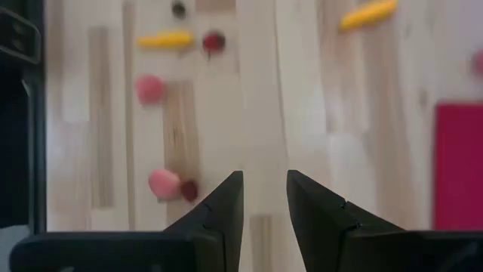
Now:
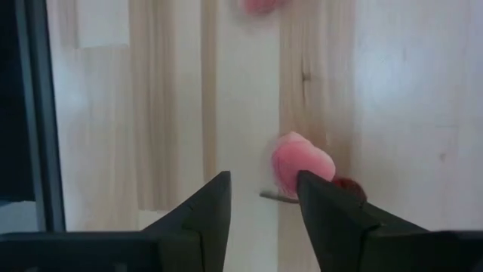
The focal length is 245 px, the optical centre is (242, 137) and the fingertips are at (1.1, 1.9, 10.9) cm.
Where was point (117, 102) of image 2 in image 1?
[82, 151]
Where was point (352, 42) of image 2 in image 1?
[195, 116]
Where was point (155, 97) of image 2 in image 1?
[102, 147]
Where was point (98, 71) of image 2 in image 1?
[72, 134]
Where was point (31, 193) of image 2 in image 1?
[26, 211]
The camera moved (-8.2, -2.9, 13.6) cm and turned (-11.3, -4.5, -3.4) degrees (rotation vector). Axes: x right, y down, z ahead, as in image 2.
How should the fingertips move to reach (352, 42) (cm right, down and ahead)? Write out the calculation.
In image 1: (195, 116)
Lens distortion: small
Without the rotation = (195, 116) rotated by (11.3, 4.5, 3.4) degrees = (216, 64)
Parallax in x = 216 − 352 = -136 px
Pixels from centre = 216 − 242 = -26 px
Depth = (focal length × move right − pixels from centre × move ahead) ÷ parallax = (245 × (-8.2) − (-26) × 13.6) ÷ (-136) = (-2009 − (-353.6)) ÷ (-136) = -1655.4 ÷ (-136) = 12.2 cm
Right of the camera = (x − centre x) × depth ÷ focal length = (352 − 242) × 12.2 ÷ 245 = 5.5 cm
Down from the camera = (y − centre y) × depth ÷ focal length = (42 − 137) × 12.2 ÷ 245 = -4.7 cm
Offset = (right, down, depth) − fingertips = (5.5, -4.7, 12.2) − (1.1, 1.9, 10.9) = (4.4, -6.6, 1.3) cm
Would the fingertips close on that exact spot? no
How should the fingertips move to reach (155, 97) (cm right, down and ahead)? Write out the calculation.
In image 1: (102, 147)
Lens distortion: small
Without the rotation = (102, 147) rotated by (11.3, 4.5, 3.4) degrees = (126, 91)
Parallax in x = 126 − 155 = -29 px
Pixels from centre = 126 − 242 = -116 px
Depth = (focal length × move right − pixels from centre × move ahead) ÷ parallax = (245 × (-8.2) − (-116) × 13.6) ÷ (-29) = (-2009 − (-1577.6)) ÷ (-29) = -431.4 ÷ (-29) = 14.9 cm
Right of the camera = (x − centre x) × depth ÷ focal length = (155 − 242) × 14.9 ÷ 245 = -5.3 cm
Down from the camera = (y − centre y) × depth ÷ focal length = (97 − 137) × 14.9 ÷ 245 = -2.4 cm
Offset = (right, down, depth) − fingertips = (-5.3, -2.4, 14.9) − (1.1, 1.9, 10.9) = (-6.4, -4.3, 4.0) cm
Would the fingertips close on that exact spot? no
